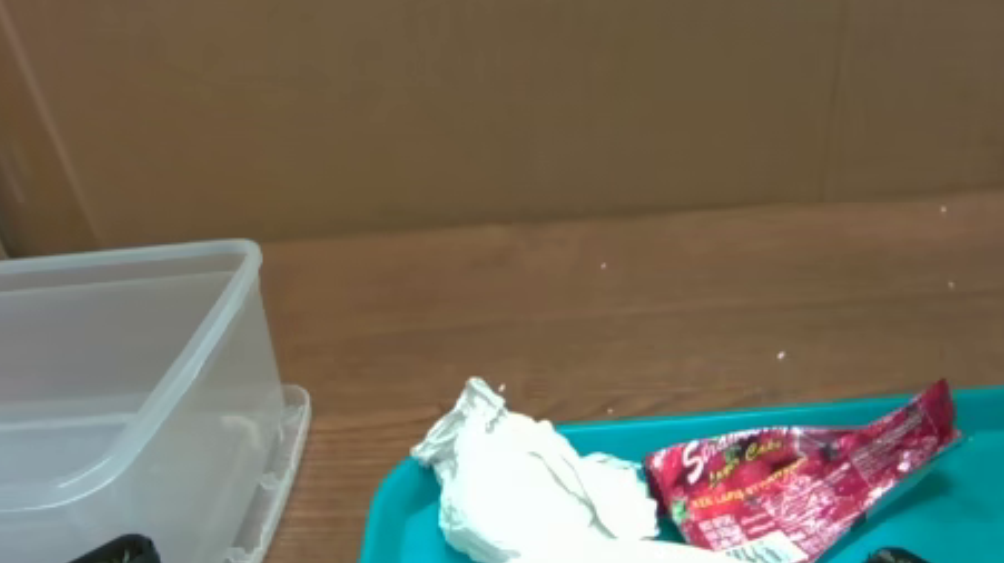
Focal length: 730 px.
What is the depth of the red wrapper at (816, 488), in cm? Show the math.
Physical size ~ 11.0 cm
Edge pixels: (674, 523), (928, 462)
Size in the image = sqrt((928 - 674)**2 + (523 - 462)**2) = 261 px
Depth = focal length * physical size / size in the image = 730 * 11.0 / 261 = 30.8 cm
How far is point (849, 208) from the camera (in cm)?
57.5
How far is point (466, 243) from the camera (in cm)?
59.2
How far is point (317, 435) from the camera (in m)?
0.397
